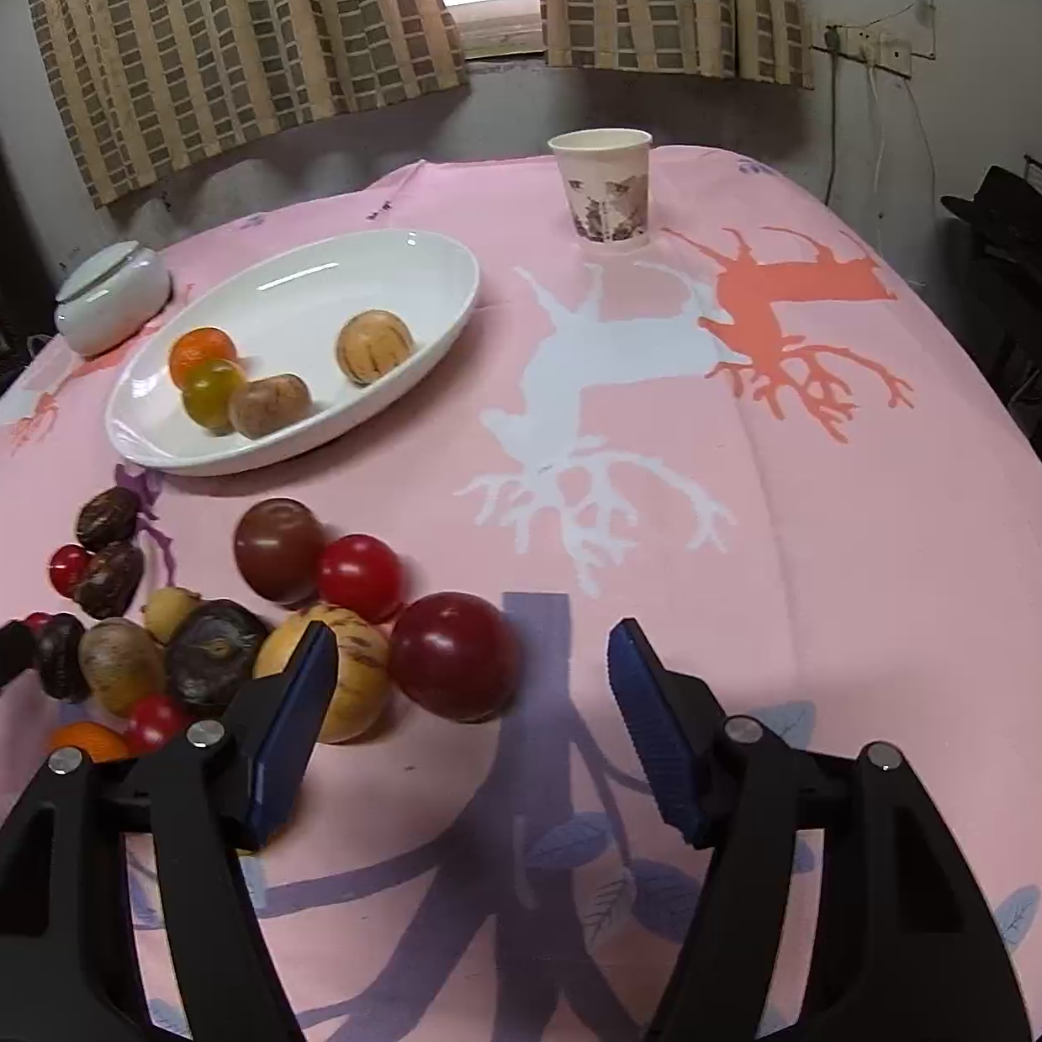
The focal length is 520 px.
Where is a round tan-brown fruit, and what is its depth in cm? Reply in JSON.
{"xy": [372, 341], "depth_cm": 24.6}
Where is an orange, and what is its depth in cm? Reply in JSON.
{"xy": [199, 345], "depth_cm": 27.5}
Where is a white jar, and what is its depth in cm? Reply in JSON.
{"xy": [115, 292], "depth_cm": 39.0}
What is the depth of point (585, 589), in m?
0.175
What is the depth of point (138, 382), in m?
0.301
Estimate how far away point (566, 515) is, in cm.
19.7
